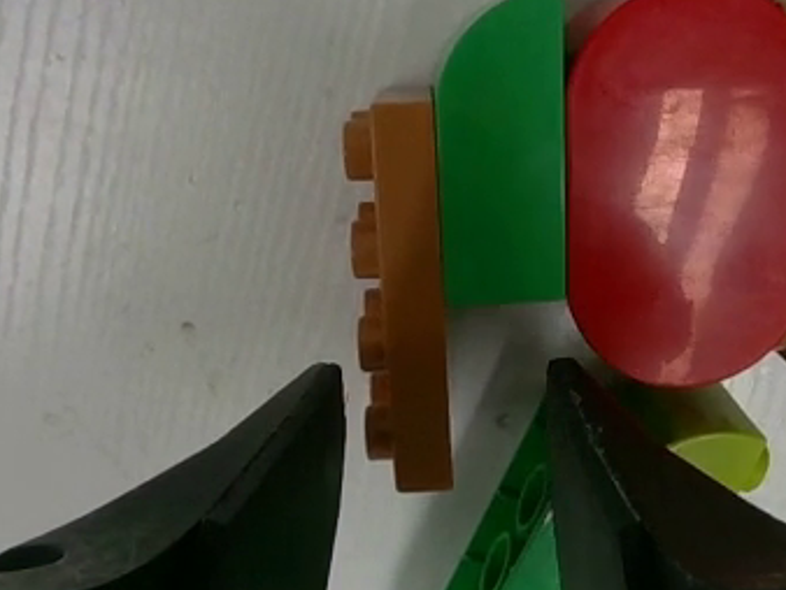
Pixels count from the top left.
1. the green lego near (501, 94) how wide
Approximately 1.8 cm.
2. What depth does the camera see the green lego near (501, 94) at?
Approximately 13.4 cm.
